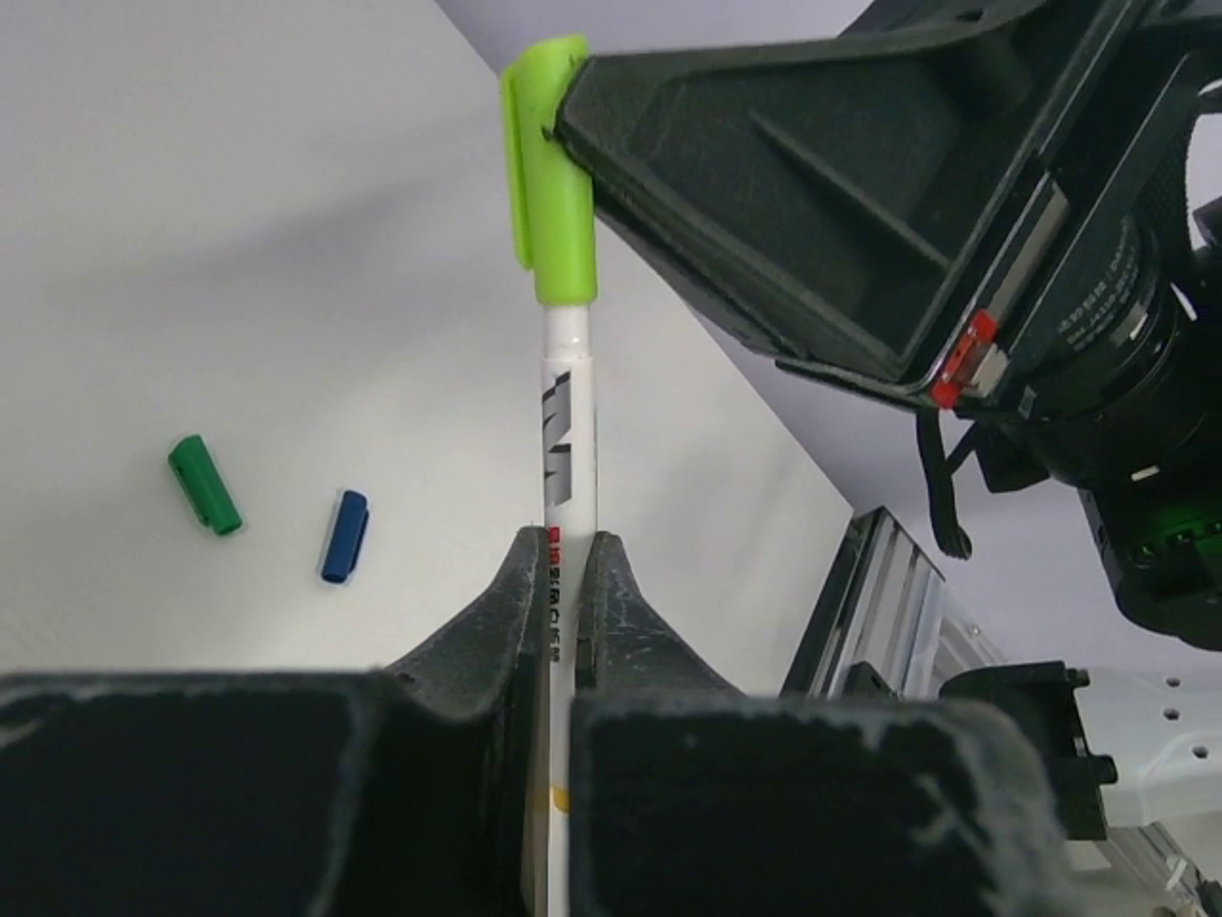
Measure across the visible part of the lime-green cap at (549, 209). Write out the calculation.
True span ≈ 4.1 cm
Opposite edges: (543, 43), (553, 305)
Apparent span = sqrt((553 - 543)^2 + (305 - 43)^2) = 262 px
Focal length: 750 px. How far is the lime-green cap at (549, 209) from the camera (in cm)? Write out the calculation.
Distance from the camera = focal length * true span / apparent span = 750 * 4.1 / 262 = 11.7 cm
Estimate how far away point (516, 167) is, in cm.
12.7
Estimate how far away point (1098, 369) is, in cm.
18.1
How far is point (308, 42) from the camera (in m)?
0.478
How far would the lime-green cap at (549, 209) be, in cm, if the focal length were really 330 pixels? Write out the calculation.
Distance from the camera = focal length * true span / apparent span = 330 * 4.1 / 262 = 5.2 cm
